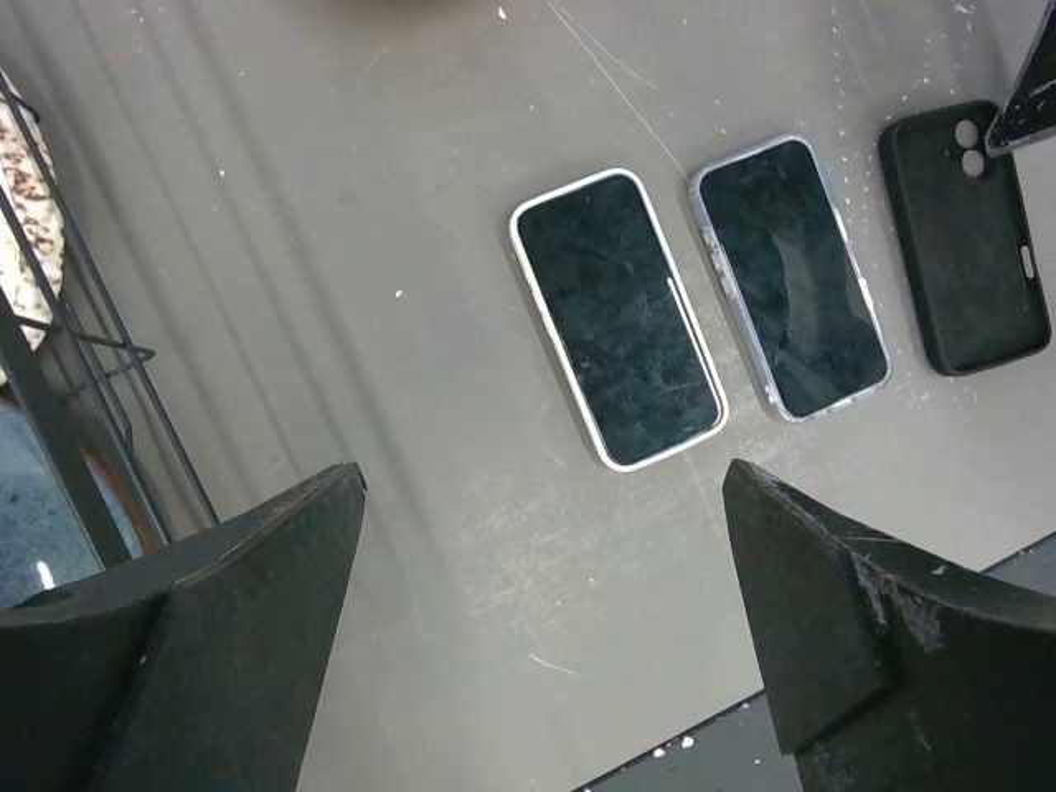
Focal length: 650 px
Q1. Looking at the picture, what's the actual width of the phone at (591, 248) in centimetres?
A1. 7.6

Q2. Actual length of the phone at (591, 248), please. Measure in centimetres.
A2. 15.1

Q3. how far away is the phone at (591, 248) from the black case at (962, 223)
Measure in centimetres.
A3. 22.5

